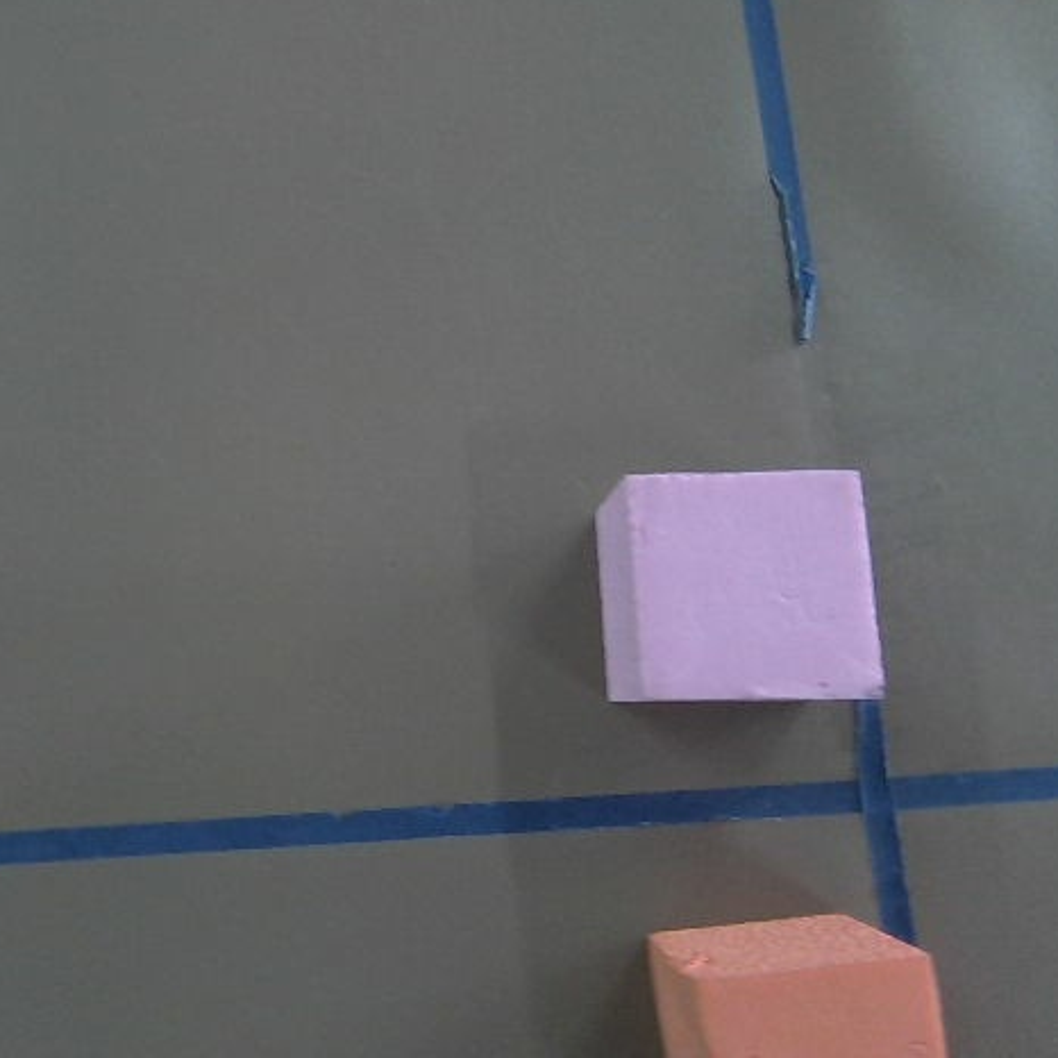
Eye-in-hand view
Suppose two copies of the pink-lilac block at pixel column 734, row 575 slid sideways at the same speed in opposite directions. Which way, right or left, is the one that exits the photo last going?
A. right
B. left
B
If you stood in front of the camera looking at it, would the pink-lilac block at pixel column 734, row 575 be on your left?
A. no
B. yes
B
